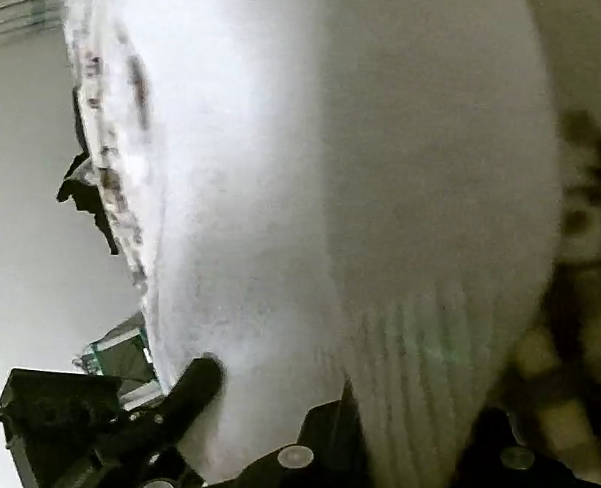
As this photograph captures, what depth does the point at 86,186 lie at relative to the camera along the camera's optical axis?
1771mm

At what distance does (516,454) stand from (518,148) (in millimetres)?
54

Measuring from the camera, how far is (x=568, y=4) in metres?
0.057

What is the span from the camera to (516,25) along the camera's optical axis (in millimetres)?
64

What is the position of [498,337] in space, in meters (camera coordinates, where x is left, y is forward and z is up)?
(-0.038, 0.081, -0.018)

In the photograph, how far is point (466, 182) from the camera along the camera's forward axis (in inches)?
3.16

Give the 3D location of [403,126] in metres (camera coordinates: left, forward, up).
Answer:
(-0.020, 0.088, 0.024)

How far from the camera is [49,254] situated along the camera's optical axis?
5.836 ft

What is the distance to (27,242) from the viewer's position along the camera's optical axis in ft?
5.674

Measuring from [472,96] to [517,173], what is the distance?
16 millimetres

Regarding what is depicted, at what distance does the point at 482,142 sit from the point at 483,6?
2.5cm

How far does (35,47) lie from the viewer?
1.765 meters

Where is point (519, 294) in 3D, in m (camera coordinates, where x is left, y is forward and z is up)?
(-0.041, 0.079, -0.010)

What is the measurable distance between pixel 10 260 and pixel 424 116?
6.747 feet

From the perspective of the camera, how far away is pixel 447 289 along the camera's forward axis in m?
0.084

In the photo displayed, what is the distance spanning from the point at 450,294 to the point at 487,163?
26mm

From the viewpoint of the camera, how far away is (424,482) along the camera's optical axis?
79 mm
